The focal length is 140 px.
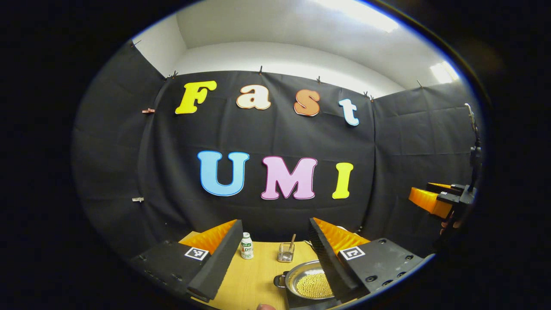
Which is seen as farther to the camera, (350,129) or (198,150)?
(350,129)

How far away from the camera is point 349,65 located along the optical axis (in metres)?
1.049

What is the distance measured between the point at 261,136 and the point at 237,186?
375 millimetres

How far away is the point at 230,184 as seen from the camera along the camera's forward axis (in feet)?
2.605

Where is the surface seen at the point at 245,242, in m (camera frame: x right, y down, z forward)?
(-0.133, 0.435, 0.505)

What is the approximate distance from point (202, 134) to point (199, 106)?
0.245m

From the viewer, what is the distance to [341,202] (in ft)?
2.920

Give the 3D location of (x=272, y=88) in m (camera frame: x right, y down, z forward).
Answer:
(-0.016, -0.546, 0.857)

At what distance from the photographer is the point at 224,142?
808 mm

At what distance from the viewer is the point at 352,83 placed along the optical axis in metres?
1.017

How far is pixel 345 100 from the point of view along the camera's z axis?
0.910 metres

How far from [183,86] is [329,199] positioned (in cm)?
148.2

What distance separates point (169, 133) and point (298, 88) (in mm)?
984

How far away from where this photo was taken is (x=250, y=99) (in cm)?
84.7

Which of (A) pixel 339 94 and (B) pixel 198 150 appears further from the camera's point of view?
(A) pixel 339 94

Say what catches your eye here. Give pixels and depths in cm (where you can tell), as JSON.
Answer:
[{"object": "utensil", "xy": [286, 252], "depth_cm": 52.6}, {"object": "dark flat slab", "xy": [295, 302]}, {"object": "wooden table", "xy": [254, 275]}, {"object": "shallow steel pot", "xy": [308, 280]}, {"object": "small white bottle", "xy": [246, 245], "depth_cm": 50.0}]

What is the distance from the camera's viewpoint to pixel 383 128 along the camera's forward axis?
0.867 m

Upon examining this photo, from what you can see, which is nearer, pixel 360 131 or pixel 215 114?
pixel 215 114
